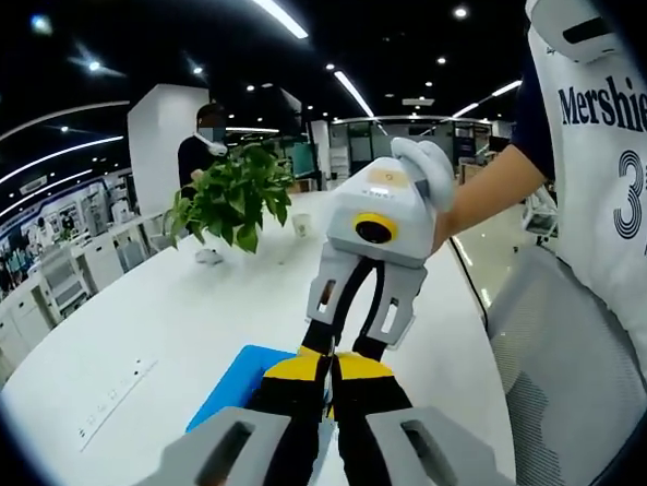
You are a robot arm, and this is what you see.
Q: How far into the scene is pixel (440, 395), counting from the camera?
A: 221 millimeters
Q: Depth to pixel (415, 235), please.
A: 130 millimeters
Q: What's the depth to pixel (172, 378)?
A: 275 millimeters
